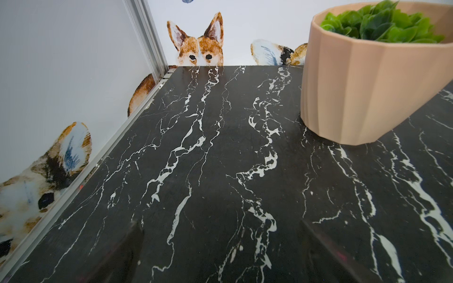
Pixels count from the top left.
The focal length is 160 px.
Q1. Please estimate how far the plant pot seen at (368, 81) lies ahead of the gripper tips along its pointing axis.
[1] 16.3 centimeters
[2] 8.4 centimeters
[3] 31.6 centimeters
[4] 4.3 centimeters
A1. [2]

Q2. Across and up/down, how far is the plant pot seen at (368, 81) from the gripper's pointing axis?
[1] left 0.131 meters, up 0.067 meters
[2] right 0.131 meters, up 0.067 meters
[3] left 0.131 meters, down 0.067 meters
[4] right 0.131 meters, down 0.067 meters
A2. [2]

